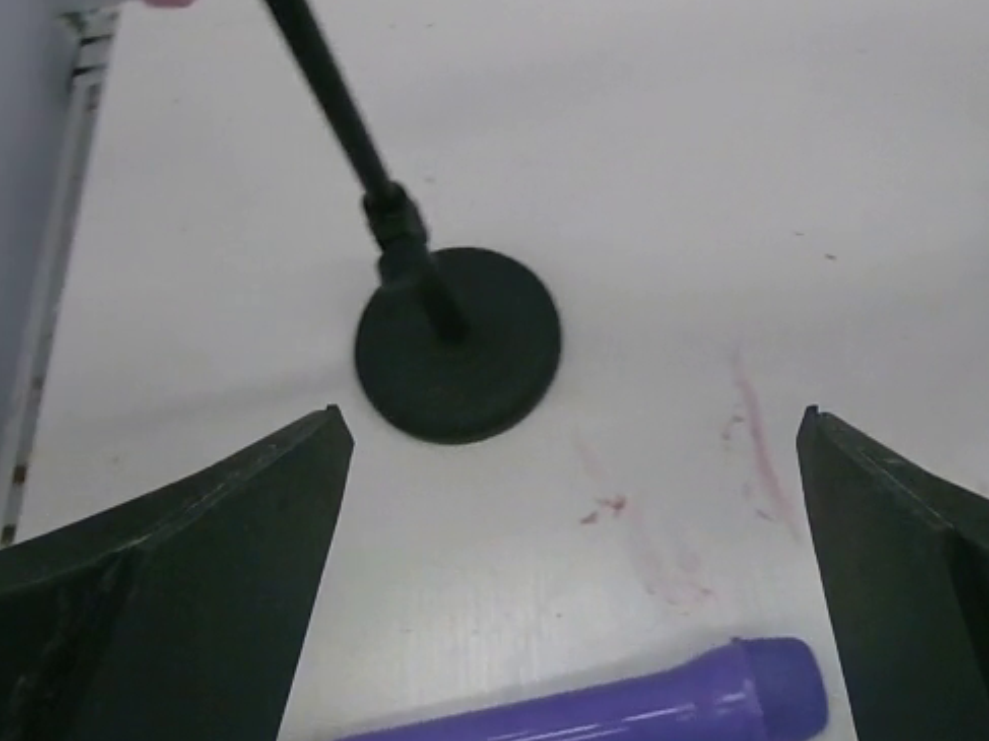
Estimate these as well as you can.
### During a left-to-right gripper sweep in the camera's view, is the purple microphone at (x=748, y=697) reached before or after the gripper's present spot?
after

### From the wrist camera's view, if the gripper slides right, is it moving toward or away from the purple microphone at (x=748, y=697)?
toward

